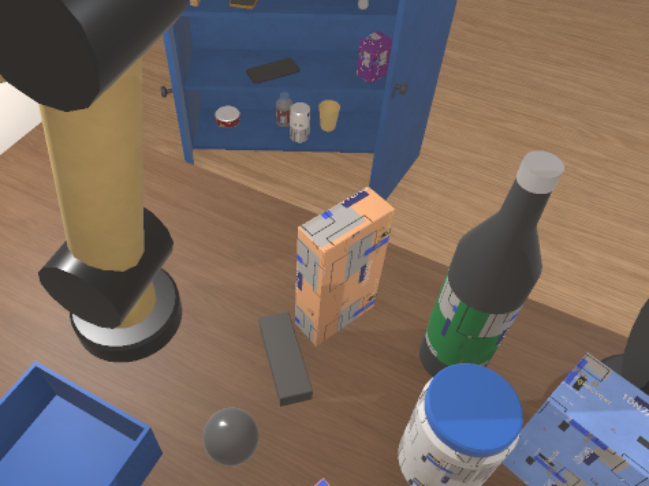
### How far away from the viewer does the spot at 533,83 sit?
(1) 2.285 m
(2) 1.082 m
1

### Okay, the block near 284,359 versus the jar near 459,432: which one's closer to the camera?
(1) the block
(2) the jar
2

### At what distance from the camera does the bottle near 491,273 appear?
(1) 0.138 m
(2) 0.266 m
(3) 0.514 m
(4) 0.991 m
3

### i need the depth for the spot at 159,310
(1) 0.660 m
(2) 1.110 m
1

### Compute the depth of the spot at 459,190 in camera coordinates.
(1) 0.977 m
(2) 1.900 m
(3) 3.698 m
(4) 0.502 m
2

